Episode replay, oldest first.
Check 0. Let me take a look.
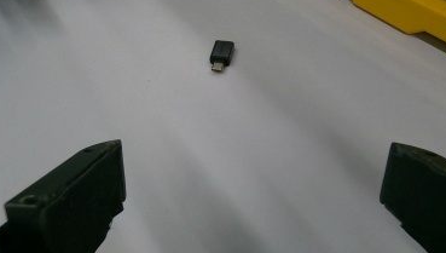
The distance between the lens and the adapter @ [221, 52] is nineteen centimetres.
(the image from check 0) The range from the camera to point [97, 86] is twenty centimetres.
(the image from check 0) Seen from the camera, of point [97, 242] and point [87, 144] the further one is point [87, 144].
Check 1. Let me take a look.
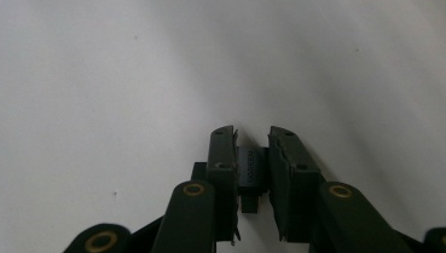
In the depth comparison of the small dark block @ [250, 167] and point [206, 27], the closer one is the small dark block @ [250, 167].
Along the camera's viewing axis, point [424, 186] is eleven centimetres out.
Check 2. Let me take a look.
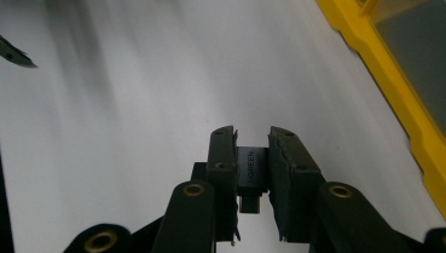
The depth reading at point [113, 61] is twenty-four centimetres.
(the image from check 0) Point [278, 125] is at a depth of seventeen centimetres.
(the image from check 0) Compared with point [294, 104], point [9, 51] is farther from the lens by five centimetres.
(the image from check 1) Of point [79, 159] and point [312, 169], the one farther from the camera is point [79, 159].
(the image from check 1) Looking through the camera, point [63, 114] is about twelve centimetres away.
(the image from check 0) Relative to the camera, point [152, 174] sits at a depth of sixteen centimetres.
